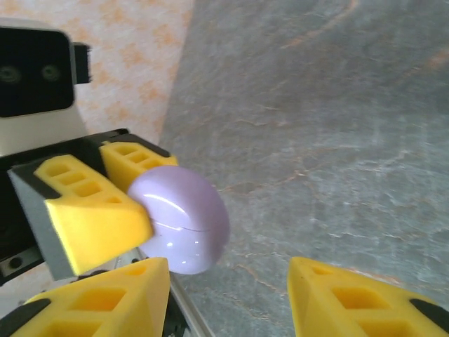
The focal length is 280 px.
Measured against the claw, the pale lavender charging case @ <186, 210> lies left.
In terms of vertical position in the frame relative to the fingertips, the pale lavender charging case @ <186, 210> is further up.
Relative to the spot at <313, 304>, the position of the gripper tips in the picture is higher.
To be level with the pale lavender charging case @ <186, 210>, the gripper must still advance 0.016 metres.
